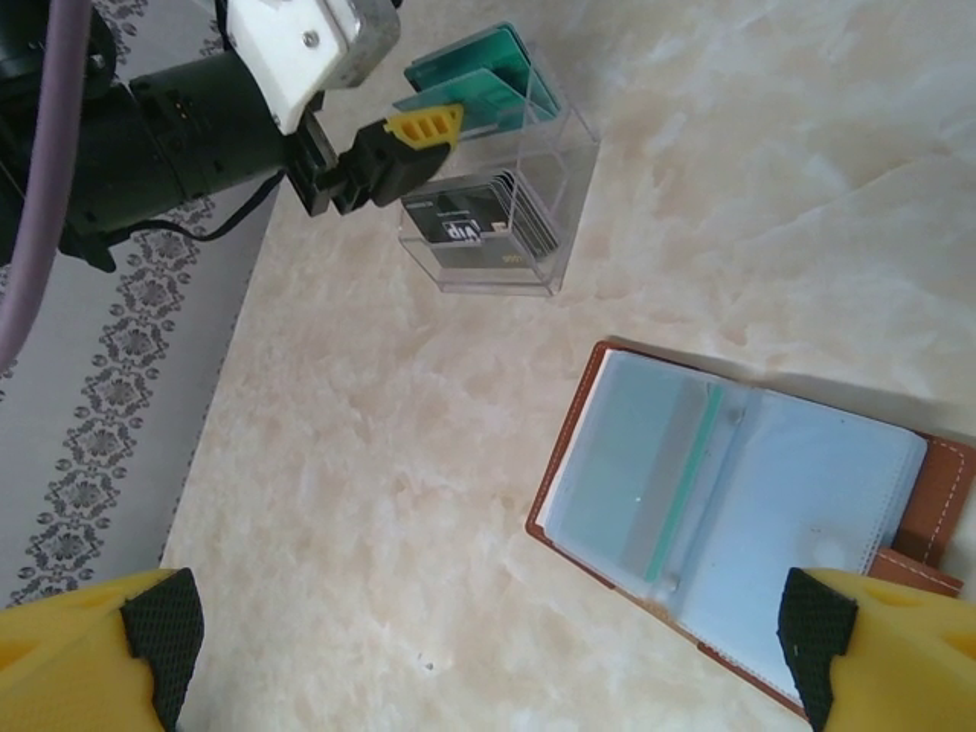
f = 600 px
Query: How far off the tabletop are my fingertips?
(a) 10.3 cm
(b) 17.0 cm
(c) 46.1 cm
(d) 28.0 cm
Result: b
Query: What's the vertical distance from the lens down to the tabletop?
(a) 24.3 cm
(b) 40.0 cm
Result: a
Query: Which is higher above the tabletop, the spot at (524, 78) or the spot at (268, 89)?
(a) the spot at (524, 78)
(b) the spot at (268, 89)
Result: b
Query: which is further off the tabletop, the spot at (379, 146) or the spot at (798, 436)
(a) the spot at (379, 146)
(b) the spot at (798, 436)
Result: a
